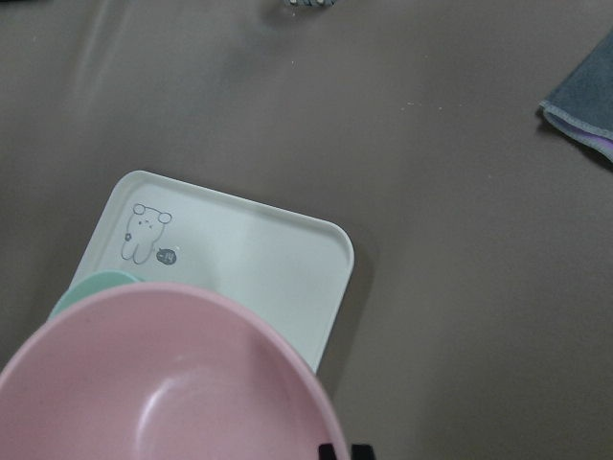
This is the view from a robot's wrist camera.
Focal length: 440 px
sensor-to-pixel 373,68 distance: 0.434 metres
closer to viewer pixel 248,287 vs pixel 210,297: pixel 210,297
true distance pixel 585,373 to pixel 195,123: 0.439 metres
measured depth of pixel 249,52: 0.508 metres
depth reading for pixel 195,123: 0.510 metres
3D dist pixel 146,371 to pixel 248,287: 0.215 metres
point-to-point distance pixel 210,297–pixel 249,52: 0.406 metres
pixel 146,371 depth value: 0.202 metres
